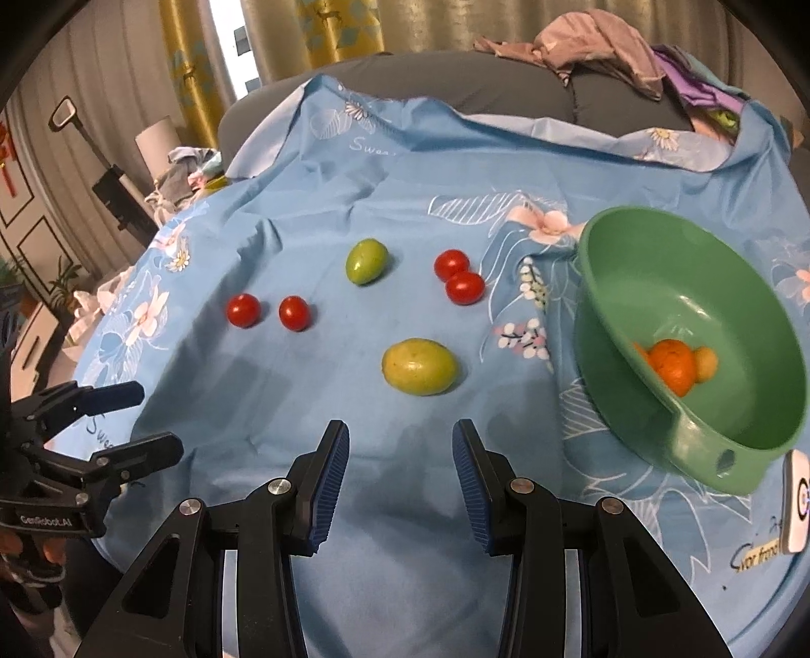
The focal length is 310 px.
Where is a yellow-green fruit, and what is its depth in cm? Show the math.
Position in the image: (419, 366)
Edge pixels: (381, 367), (461, 367)
Apparent span = 461 - 381 = 80 px
True span ~ 4.8 cm
Distance from the camera = focal length * true span / apparent span = 310 * 4.8 / 80 = 18.6 cm
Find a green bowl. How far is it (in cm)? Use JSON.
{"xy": [632, 237], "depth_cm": 18.6}
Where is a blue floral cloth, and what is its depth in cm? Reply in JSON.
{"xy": [324, 167], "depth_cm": 42.8}
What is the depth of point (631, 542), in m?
0.05
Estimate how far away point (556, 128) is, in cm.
39.1
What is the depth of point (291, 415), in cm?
20.0
